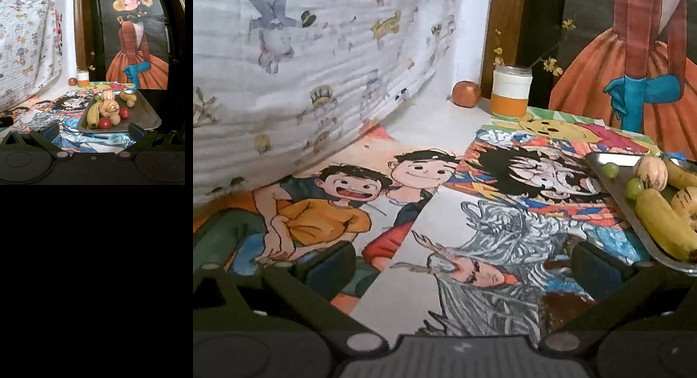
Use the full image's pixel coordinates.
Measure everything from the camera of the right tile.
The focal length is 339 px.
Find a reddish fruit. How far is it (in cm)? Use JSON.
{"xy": [465, 92], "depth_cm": 74.6}
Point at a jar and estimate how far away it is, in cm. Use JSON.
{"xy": [511, 90], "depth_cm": 69.4}
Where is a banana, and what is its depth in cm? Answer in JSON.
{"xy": [665, 225], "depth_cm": 28.0}
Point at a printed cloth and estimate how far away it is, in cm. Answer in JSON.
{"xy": [255, 6], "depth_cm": 19.3}
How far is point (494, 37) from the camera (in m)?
0.766
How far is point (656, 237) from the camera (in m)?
0.283
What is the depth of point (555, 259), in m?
0.254
